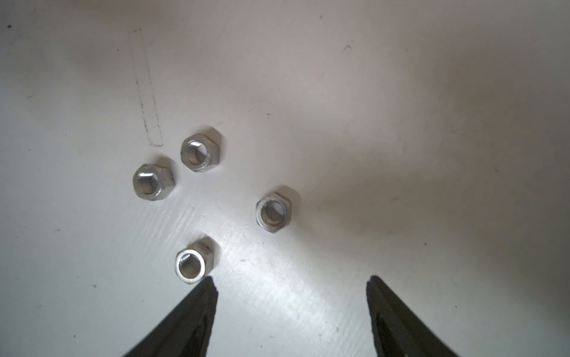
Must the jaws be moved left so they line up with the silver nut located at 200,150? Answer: Yes
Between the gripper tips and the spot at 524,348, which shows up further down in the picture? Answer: The spot at 524,348
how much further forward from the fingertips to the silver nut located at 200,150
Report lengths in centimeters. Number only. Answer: 8.3
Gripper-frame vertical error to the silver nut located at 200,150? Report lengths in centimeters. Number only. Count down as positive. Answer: -3.3
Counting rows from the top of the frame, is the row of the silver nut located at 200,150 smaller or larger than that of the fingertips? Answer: Smaller
